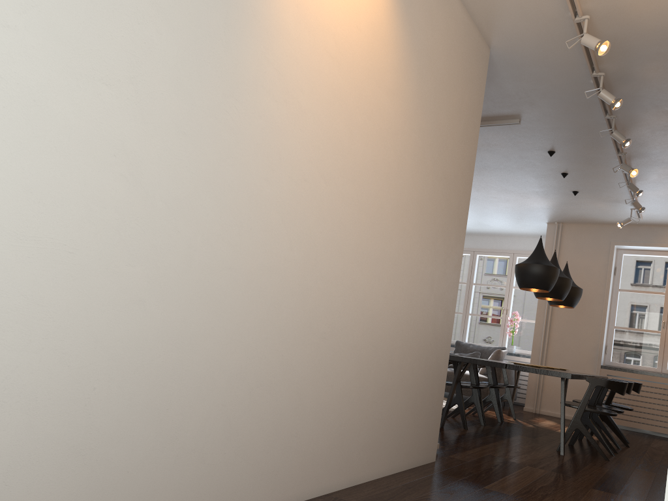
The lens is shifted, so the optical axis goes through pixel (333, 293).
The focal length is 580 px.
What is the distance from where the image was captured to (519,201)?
7609 millimetres

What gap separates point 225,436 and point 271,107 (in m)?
1.18

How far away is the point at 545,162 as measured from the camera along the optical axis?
19.7 ft

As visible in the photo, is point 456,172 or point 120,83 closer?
point 120,83

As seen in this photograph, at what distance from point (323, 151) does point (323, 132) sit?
75 millimetres

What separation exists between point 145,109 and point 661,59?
354 cm

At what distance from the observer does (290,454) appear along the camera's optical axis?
7.75 ft

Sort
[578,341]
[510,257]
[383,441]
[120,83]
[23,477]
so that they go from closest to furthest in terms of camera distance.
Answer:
[23,477]
[120,83]
[383,441]
[578,341]
[510,257]

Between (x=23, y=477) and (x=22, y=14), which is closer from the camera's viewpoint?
(x=22, y=14)

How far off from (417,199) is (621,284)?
5828 cm

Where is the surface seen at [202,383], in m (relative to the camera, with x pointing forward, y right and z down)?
(1.90, -0.43, 0.30)

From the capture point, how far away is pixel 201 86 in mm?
1783

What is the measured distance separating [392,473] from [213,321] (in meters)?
1.74

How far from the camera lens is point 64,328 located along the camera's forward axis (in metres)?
1.47

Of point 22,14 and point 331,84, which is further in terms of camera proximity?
point 331,84

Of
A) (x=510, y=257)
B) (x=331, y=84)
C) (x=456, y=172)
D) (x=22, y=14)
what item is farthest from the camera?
(x=510, y=257)

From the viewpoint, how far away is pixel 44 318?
1.42m

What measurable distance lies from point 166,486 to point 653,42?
12.3 ft

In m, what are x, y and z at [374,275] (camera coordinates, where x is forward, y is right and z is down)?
(2.83, 0.20, -0.09)

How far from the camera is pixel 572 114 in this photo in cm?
475

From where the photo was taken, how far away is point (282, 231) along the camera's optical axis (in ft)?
7.18

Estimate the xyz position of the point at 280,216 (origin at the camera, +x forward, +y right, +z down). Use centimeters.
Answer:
(217, -20, -29)

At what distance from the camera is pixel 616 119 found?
473cm
